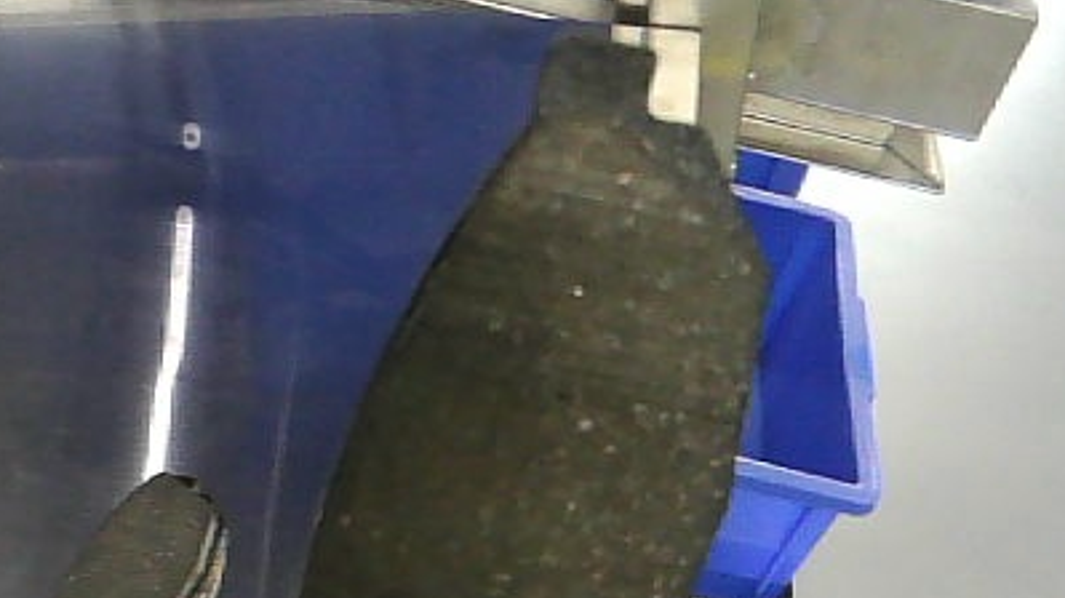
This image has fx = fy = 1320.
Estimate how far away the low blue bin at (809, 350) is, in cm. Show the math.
Real size ≈ 35.1 cm
Endpoints: (783, 589), (824, 213)
Size in pixels = √((824 − 783)² + (589 − 213)²) = 378 px
Distance = focal length × real size ÷ size in pixels = 1320 × 35.1 ÷ 378 = 122.6 cm
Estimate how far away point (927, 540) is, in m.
1.54
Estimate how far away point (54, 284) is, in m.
0.46
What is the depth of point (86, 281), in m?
0.46
